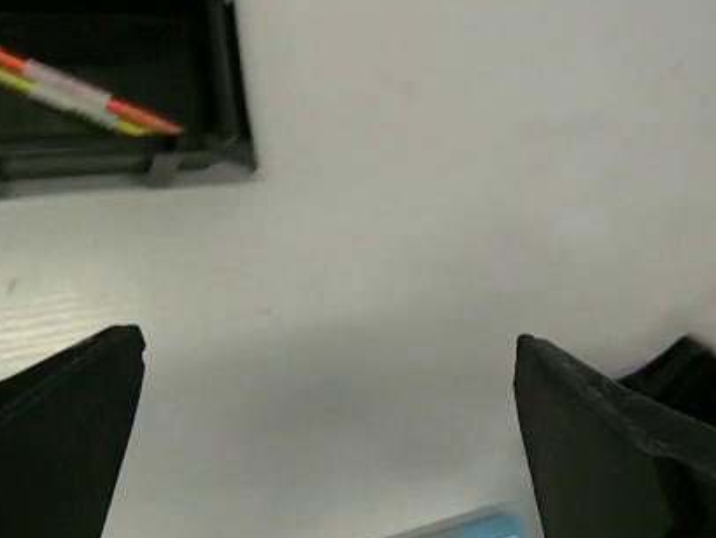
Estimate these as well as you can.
Operator: the depth at pixel (37, 444)?
A. 16.1 centimetres B. 10.1 centimetres
Robot: B
Operator: the depth at pixel (709, 253)?
A. 55.9 centimetres B. 28.4 centimetres
Robot: A
Operator: the depth at the tray seen at (212, 37)?
A. 39.3 centimetres B. 21.5 centimetres C. 71.9 centimetres D. 131.5 centimetres
Robot: A
Operator: the depth at pixel (335, 37)?
A. 46.7 centimetres B. 32.6 centimetres C. 67.0 centimetres
Robot: A
Operator: the depth at pixel (9, 93)?
A. 17.6 centimetres B. 84.8 centimetres C. 38.6 centimetres
Robot: C
Operator: the depth at pixel (266, 398)?
A. 41.8 centimetres B. 83.8 centimetres
Robot: A
